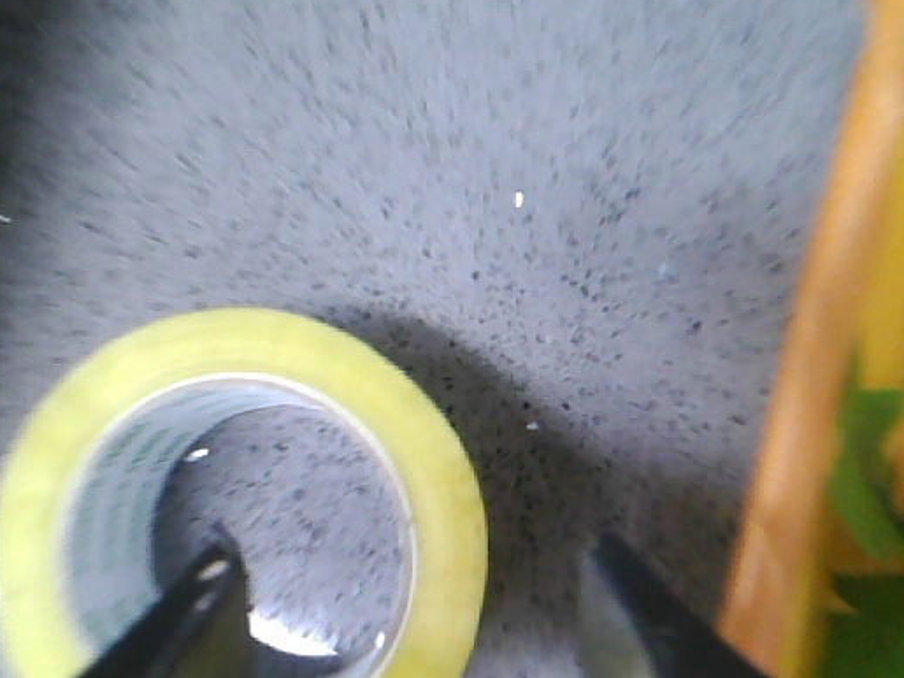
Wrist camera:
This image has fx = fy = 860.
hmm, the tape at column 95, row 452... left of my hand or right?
The answer is left.

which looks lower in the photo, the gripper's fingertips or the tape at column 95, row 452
The gripper's fingertips are lower in the photo.

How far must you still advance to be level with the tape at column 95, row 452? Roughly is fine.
8 centimeters more.

